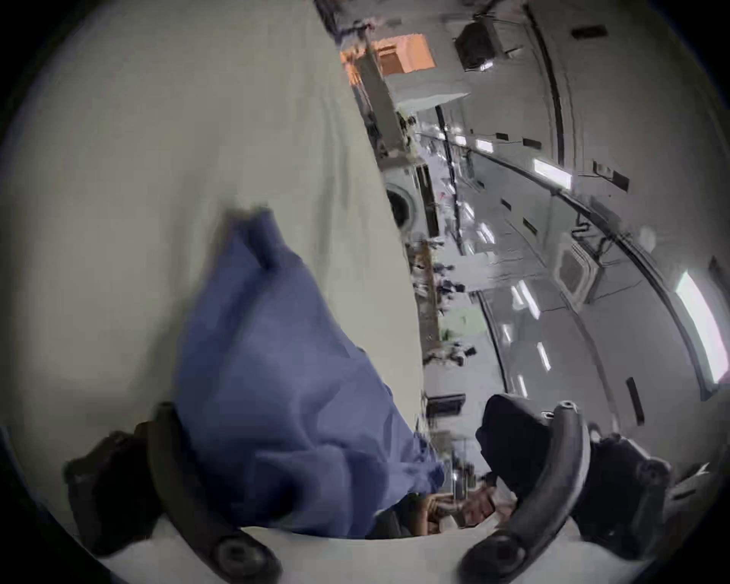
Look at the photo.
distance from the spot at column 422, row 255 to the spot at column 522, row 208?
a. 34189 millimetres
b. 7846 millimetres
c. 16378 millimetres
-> b
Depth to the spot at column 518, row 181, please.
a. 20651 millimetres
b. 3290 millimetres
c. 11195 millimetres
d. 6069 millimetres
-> d
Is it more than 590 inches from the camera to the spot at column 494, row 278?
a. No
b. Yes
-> a
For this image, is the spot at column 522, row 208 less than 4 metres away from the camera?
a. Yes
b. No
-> b
